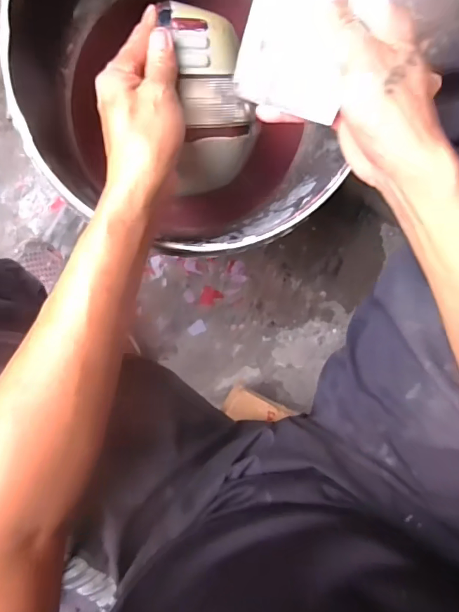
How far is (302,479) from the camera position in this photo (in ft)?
1.316

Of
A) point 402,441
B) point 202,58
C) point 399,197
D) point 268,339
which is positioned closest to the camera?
point 399,197

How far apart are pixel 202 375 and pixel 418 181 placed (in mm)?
539

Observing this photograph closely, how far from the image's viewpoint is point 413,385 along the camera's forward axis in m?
0.405

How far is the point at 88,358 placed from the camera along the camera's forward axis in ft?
0.959

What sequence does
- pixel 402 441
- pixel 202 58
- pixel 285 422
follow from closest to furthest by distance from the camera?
pixel 202 58 < pixel 402 441 < pixel 285 422

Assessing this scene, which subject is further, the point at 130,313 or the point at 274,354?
the point at 274,354

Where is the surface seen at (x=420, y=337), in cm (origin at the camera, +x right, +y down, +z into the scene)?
(16.0, 2.5, 38.8)

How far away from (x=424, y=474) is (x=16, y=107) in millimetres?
459

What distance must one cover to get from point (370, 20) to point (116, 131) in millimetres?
182

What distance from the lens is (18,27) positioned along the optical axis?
309mm

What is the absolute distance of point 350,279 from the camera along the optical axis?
2.456 feet

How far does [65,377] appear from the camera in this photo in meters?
0.283

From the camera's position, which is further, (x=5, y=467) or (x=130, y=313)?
(x=130, y=313)

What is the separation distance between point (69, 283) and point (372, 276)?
1.837 feet

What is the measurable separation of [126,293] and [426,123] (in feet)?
0.731

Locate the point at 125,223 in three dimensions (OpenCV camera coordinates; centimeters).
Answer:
(-7.1, -5.6, 29.5)

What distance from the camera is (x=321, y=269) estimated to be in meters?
0.752

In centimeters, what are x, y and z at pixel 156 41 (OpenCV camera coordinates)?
(-5.6, -20.3, 32.3)

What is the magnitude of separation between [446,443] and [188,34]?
0.393m

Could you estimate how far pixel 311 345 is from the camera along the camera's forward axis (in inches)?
30.35

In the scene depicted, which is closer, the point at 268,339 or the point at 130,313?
the point at 130,313

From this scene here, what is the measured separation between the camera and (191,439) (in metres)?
0.435
